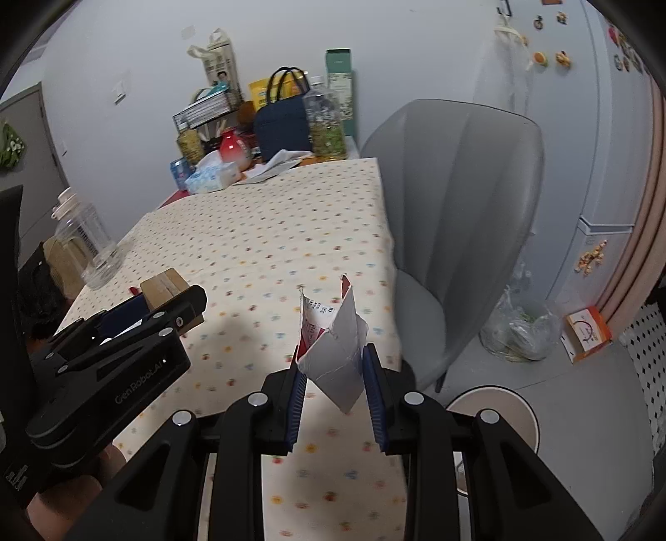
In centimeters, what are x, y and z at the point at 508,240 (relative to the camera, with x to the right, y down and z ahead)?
(26.5, -6.8, 31.4)

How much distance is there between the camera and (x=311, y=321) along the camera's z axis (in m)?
0.117

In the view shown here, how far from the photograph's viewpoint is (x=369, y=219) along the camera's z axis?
361mm

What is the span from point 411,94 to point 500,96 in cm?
39.3

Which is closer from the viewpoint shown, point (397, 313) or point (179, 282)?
point (179, 282)

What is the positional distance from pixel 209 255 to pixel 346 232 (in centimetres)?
21.3

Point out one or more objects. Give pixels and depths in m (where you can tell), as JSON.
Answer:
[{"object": "tabletop", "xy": [267, 233], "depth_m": 0.375}, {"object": "clear plastic bag", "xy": [516, 329]}, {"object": "cardboard box", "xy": [165, 287], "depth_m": 0.152}, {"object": "chair", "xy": [458, 200], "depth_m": 0.468}, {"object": "round white bin", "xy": [512, 416], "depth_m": 0.415}]

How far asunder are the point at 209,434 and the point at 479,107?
63.5 centimetres

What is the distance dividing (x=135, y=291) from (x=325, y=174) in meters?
0.429

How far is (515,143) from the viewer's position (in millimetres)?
295

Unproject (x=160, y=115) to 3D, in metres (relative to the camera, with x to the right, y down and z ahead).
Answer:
(-0.791, -0.784, 0.778)

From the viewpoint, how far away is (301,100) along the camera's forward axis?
1.823 ft

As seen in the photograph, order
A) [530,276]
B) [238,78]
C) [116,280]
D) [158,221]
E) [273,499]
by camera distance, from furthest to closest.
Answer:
[530,276] → [238,78] → [158,221] → [116,280] → [273,499]

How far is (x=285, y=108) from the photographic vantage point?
0.569 meters

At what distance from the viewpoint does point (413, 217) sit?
23.62 inches

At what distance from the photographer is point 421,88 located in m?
0.741

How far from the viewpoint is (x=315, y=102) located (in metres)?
0.494

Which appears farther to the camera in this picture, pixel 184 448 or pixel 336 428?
pixel 336 428
